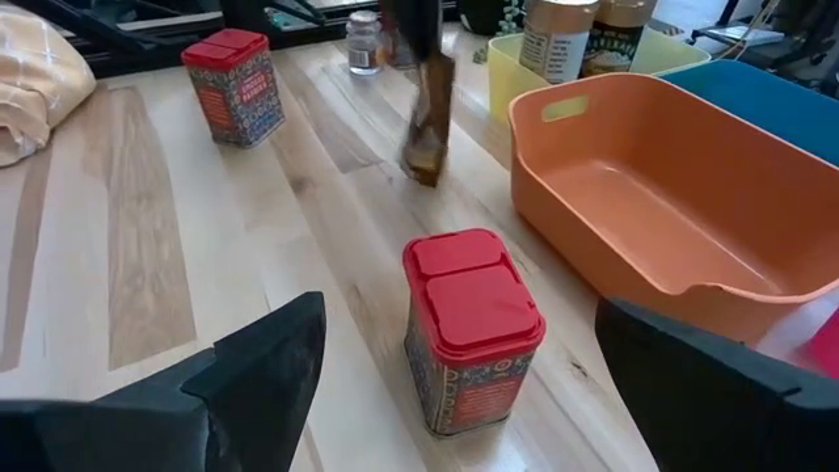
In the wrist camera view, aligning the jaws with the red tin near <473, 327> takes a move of 0.7 cm right and 3.0 cm down.
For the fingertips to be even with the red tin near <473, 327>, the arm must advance 3.9 cm.
